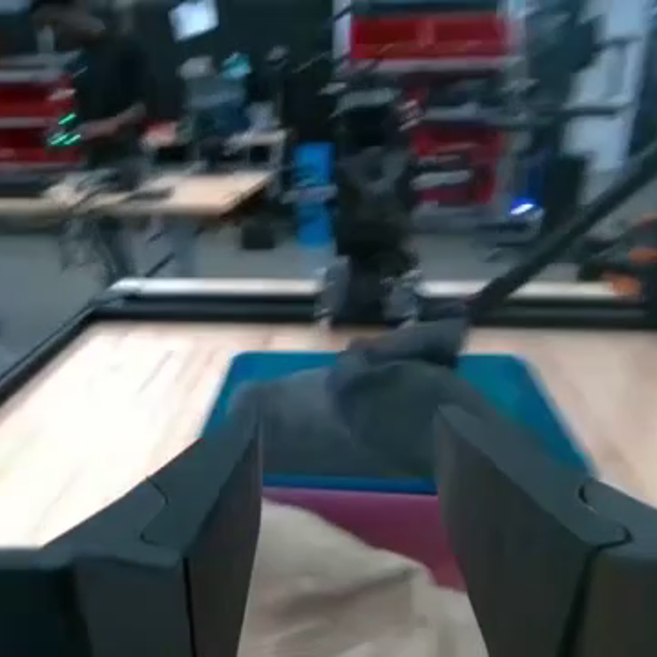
(1) Along the gripper frame's vertical axis, how far is the cloth at pixel <347, 601> from where the gripper points, in inches?
Solution: 7 inches down
(2) Report the distance the cloth at pixel <347, 601> lies ahead of the fingertips along the gripper's heading. Give it in inches.
Solution: around 5 inches
